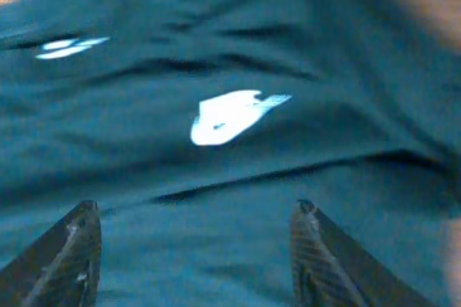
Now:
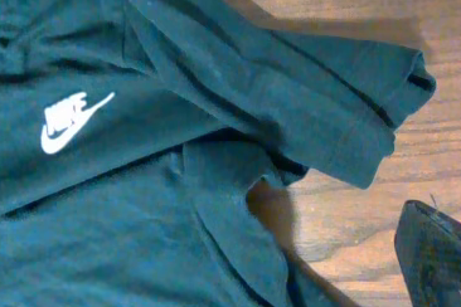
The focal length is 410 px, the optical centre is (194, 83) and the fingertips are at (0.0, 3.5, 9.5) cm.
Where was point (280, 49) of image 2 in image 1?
out of view
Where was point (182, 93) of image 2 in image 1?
[362, 107]
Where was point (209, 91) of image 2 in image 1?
[397, 110]
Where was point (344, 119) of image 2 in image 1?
out of view
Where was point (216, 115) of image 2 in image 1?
[397, 135]
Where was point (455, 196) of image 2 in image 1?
out of view
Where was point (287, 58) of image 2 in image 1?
out of view
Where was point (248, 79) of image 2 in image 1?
[442, 105]
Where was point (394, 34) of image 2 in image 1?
out of view
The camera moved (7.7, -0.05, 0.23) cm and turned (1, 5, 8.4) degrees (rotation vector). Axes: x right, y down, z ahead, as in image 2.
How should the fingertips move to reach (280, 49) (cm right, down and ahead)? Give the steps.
Match in image 1: out of view, so can't triangulate
Depth ≈ 21.1 cm
Right of the camera = (x - centre x) × depth / focal length = (280 - 194) × 21.1 / 410 = 4.4 cm
Down from the camera = (y - centre y) × depth / focal length = (49 - 83) × 21.1 / 410 = -1.7 cm
From the fingertips = (right, down, depth) - fingertips = (4.4, -1.7, 21.1) - (0.0, 3.5, 9.5) = (4.4, -5.2, 11.6) cm
If I closed now, would that point be between the fingertips? no
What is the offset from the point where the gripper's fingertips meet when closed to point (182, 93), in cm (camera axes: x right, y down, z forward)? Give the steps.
Match in image 1: (362, 107)
Lens distortion: small
Without the rotation = (362, 107) rotated by (-1, -5, -8.4) degrees = (324, 92)
Disparity in x = 324 - 182 = 142 px
Pixels from centre = 324 - 194 = 130 px
Depth = (focal length × move right - pixels from centre × move ahead) / disparity = (410 × 7.7 - 130 × 0.23) / 142 = (3157 - 29.9) / 142 = 3127.1 / 142 = 22.0 cm
Right of the camera = (x - centre x) × depth / focal length = (182 - 194) × 22.0 / 410 = -0.6 cm
Down from the camera = (y - centre y) × depth / focal length = (93 - 83) × 22.0 / 410 = 0.5 cm
From the fingertips = (right, down, depth) - fingertips = (-0.6, 0.5, 22.0) - (0.0, 3.5, 9.5) = (-0.6, -3.0, 12.5) cm
If I closed now, would that point be between the fingertips? no
